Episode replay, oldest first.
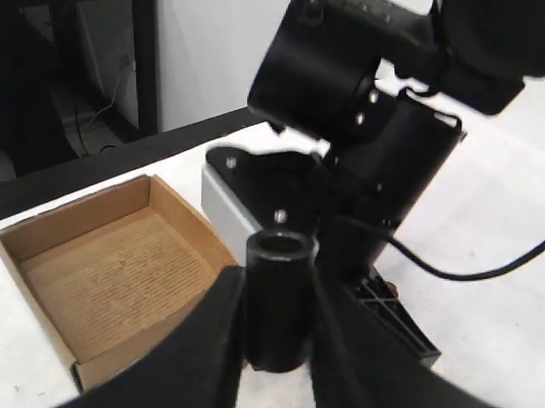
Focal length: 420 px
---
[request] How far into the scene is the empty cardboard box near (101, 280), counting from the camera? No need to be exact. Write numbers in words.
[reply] thirty-nine centimetres
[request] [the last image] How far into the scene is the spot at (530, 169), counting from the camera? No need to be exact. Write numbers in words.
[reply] sixty-three centimetres
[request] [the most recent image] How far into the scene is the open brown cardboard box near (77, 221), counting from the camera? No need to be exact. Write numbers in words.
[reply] forty-two centimetres
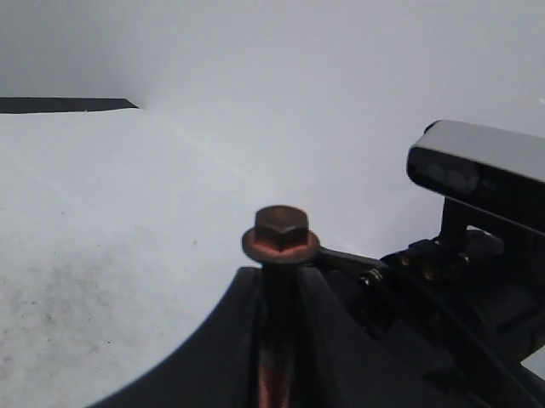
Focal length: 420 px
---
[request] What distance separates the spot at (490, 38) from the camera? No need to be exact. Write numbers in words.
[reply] sixty-one centimetres
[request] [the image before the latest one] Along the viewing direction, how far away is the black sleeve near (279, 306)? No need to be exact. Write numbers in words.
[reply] ten centimetres
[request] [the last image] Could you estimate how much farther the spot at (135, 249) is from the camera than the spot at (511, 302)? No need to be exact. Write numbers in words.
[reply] thirty-two centimetres
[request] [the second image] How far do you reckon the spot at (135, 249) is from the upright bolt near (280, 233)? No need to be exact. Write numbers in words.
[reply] forty-two centimetres
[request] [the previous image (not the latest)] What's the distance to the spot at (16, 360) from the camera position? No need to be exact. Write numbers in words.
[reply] thirty-two centimetres
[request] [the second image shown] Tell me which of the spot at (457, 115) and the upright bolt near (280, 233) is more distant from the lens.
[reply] the spot at (457, 115)
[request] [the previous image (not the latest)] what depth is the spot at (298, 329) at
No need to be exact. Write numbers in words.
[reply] ten centimetres
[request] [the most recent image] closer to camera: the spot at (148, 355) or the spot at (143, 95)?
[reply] the spot at (148, 355)
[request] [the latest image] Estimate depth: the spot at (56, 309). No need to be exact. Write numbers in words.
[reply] thirty-seven centimetres
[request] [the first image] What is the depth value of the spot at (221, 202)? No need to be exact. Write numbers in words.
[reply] eighteen centimetres
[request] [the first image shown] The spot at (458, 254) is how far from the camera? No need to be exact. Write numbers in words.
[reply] forty-seven centimetres
